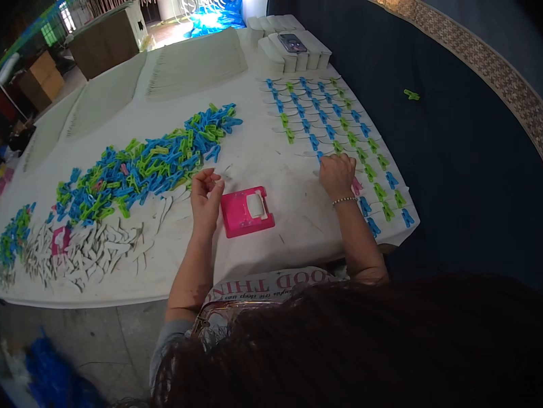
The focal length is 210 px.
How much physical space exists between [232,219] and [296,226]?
0.495ft

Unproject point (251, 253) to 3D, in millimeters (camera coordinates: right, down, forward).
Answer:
(-46, 111, 463)

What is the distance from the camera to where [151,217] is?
1.564 feet

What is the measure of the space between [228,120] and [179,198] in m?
0.27

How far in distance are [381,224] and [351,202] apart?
5.63 inches

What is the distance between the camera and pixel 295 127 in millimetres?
588

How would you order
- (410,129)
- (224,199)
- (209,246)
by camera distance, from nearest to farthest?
(209,246) < (224,199) < (410,129)

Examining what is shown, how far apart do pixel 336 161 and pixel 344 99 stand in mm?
349

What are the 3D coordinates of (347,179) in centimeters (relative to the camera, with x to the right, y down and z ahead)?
(17.3, -5.7, 45.4)

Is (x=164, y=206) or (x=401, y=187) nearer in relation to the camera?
(x=164, y=206)

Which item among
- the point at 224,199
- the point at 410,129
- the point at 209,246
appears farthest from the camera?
the point at 410,129

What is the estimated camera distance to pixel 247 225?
455 millimetres

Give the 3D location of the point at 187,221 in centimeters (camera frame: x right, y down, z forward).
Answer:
(-20.4, 4.2, 48.0)

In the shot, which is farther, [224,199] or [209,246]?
[224,199]

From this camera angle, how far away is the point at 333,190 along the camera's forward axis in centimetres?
45.4

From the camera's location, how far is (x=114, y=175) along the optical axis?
18.76 inches

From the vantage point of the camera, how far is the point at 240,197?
474 mm

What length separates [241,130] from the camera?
0.58m

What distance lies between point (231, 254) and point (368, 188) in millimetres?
395

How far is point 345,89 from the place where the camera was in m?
0.65

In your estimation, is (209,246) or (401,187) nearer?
(209,246)

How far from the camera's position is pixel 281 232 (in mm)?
484

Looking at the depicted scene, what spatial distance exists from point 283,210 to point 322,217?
9.9 cm
